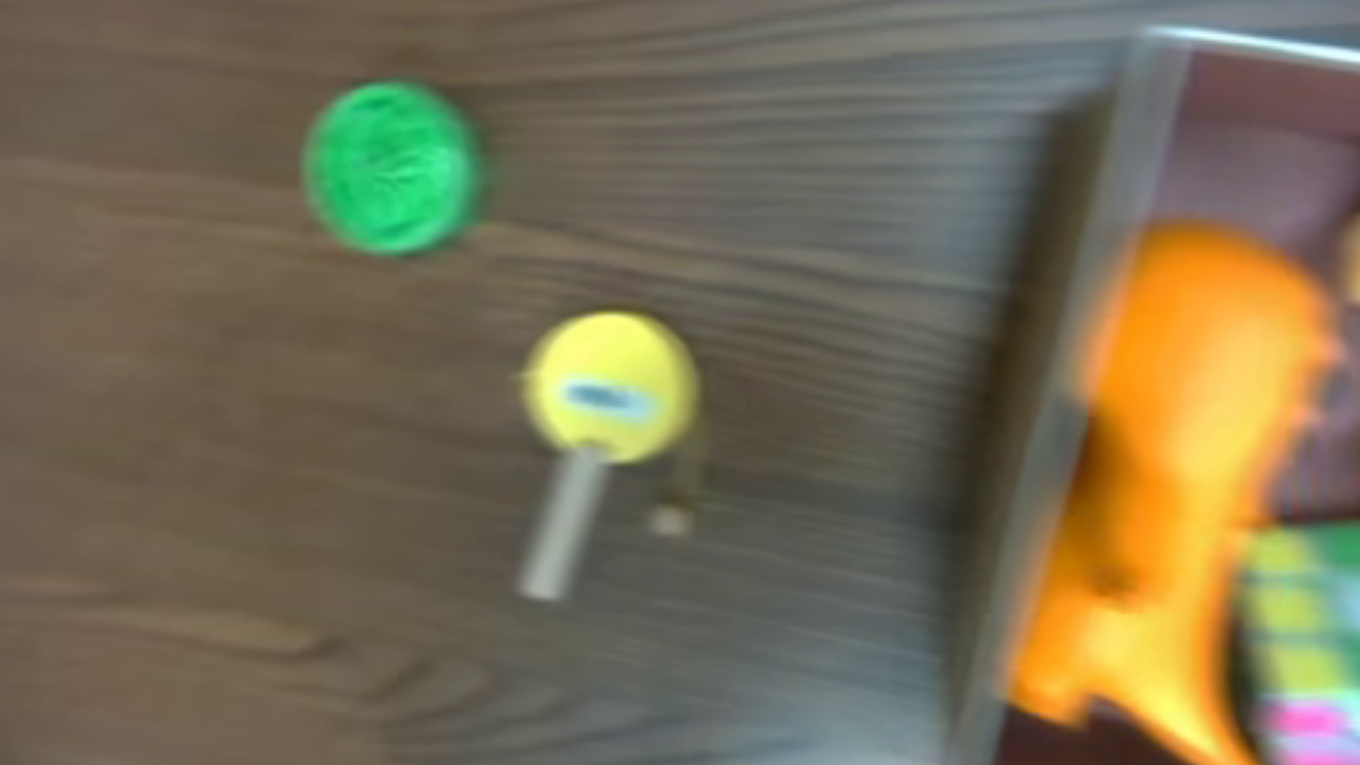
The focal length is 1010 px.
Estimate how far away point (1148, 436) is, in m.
0.254
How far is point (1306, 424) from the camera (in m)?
0.299
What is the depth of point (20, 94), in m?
0.357
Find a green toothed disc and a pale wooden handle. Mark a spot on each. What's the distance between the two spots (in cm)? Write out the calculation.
Green toothed disc: at (390, 152), depth ≈ 31.4 cm
Pale wooden handle: at (581, 464), depth ≈ 33.0 cm
Gap in the image plane ≈ 11.4 cm
Depth gap = 33.0 - 31.4 = 1.6 cm
Distance = √(gap in the image plane² + depth gap²) = √(11.4² + 1.6²) = 11.5 cm
